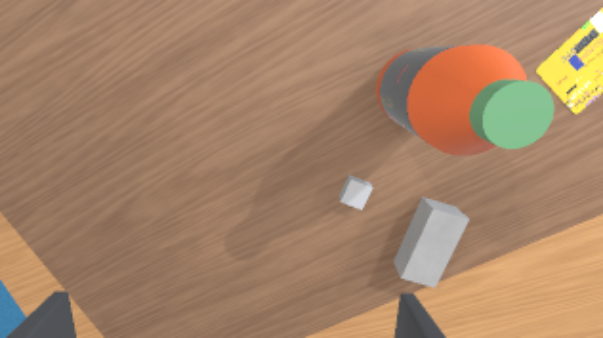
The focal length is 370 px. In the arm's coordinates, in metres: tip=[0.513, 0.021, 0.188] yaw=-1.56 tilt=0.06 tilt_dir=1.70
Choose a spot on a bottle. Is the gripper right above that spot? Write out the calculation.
Bottle: pixel (464, 98)
Where the gripper would land: (274, 148)
Error right in the image ≈ 0.100 m
Error up in the image ≈ 0.060 m
Image right, in the arm's axes = (cos(yaw), sin(yaw)) = (cos(-1.56), sin(-1.56)) = (0.011, -1.000)
Image up, in the arm's axes = (-sin(yaw), cos(yaw)) = (1.000, 0.011)
Move = error right × image right + error up × image up = 0.100 × (0.011, -1.000) + 0.060 × (1.000, 0.011) = (0.061, -0.099) m
New position = tip + move = (0.513, 0.021) + (0.061, -0.099) = (0.574, -0.078) m
Length of the move = √(0.061² + (-0.099)²) = 0.116 m
Lined up (within 0.02 m)? 0.116 ≥ 0.02, so no
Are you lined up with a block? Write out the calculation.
Block: pixel (355, 191)
Where the gripper would land: (274, 148)
Error right in the image ≈ 0.073 m
Error up in the image ≈ -0.034 m
Image right, in the arm's axes = (cos(yaw), sin(yaw)) = (cos(-1.56), sin(-1.56)) = (0.011, -1.000)
Image up, in the arm's axes = (-sin(yaw), cos(yaw)) = (1.000, 0.011)
Move = error right × image right + error up × image up = 0.073 × (0.011, -1.000) + (-0.034) × (1.000, 0.011) = (-0.033, -0.073) m
New position = tip + move = (0.513, 0.021) + (-0.033, -0.073) = (0.480, -0.052) m
Length of the move = √((-0.033)² + (-0.073)²) = 0.080 m
Lined up (within 0.02 m)? 0.080 ≥ 0.02, so no
